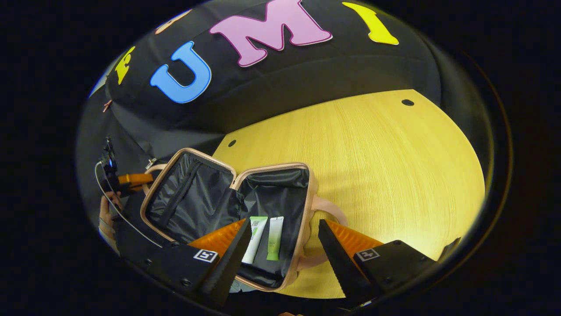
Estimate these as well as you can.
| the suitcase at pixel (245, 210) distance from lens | 33 cm |
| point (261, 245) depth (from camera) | 26 cm |
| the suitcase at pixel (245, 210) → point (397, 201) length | 36 cm |
